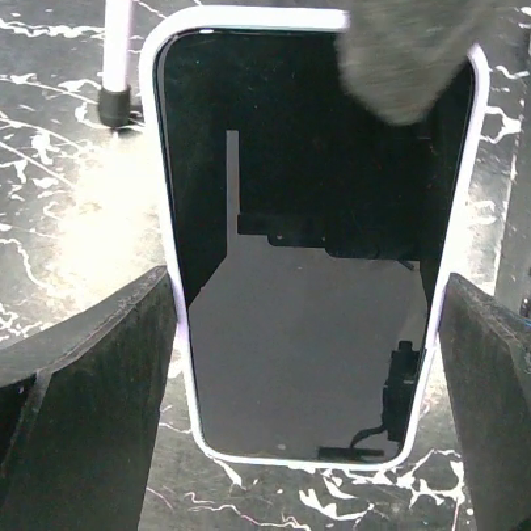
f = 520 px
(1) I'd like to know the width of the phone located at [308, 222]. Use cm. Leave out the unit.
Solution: 7.0
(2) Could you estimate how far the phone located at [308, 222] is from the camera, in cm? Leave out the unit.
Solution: 12.8
